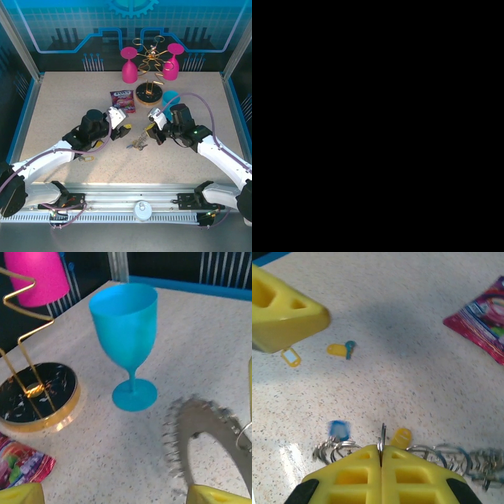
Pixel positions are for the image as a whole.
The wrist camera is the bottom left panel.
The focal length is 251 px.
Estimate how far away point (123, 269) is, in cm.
74.2
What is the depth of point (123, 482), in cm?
31.9
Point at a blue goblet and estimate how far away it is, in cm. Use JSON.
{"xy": [127, 342], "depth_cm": 29.8}
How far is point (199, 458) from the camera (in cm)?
32.3
